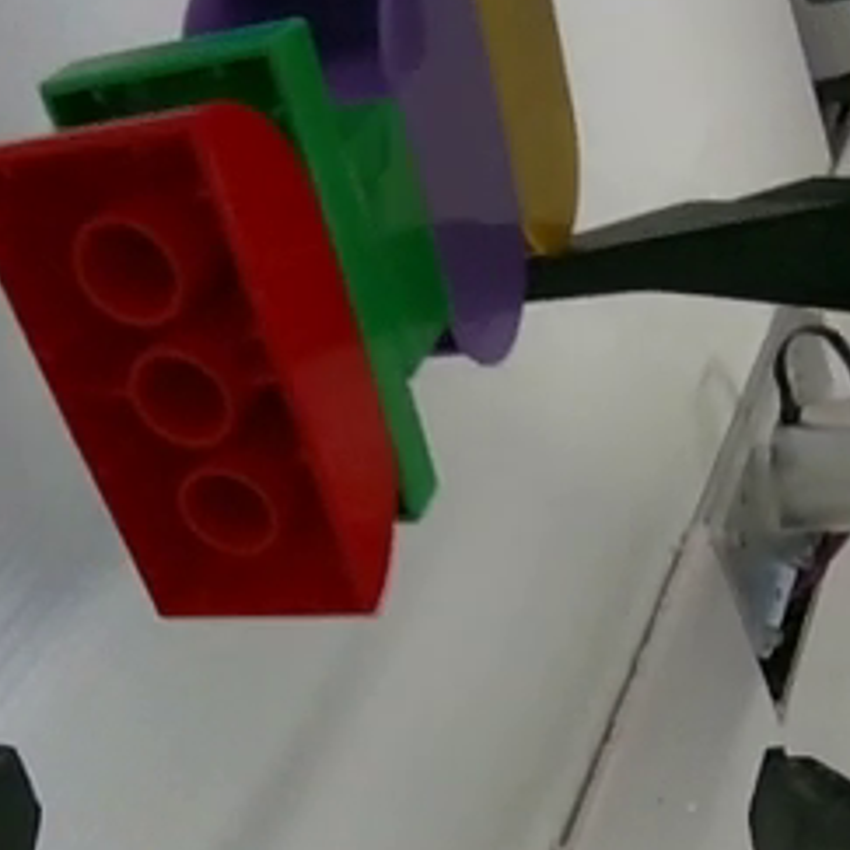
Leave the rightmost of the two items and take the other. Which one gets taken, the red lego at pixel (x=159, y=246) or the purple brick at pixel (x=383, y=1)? the red lego
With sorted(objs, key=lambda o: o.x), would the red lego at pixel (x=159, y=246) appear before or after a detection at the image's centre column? before
